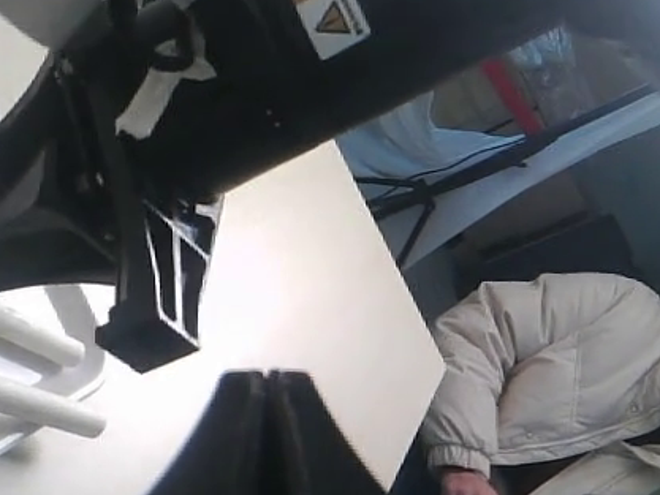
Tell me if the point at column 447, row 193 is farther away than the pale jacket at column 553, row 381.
yes
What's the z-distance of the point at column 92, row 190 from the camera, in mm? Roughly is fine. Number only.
228
